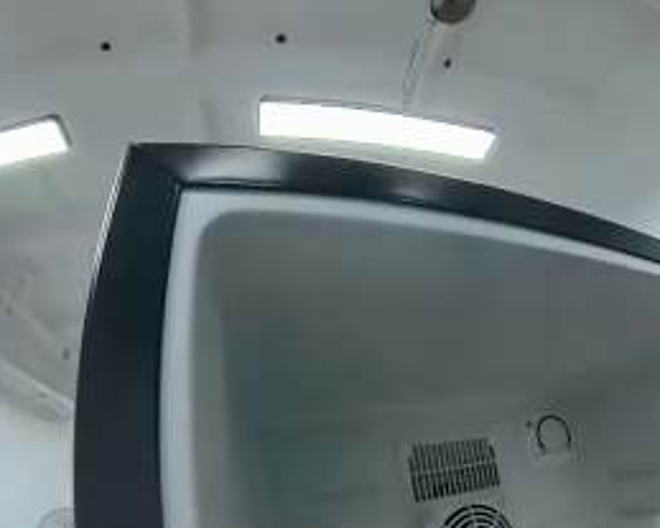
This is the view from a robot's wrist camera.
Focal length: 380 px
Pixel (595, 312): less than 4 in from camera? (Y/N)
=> N
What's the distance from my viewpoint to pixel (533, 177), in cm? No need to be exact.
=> Estimated at 315 cm.
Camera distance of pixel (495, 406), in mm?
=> Maybe 316 mm.
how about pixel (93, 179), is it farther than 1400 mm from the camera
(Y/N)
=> Y
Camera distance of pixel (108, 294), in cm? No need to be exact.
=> Roughly 10 cm from the viewpoint.
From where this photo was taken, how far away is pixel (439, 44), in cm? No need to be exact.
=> About 233 cm.
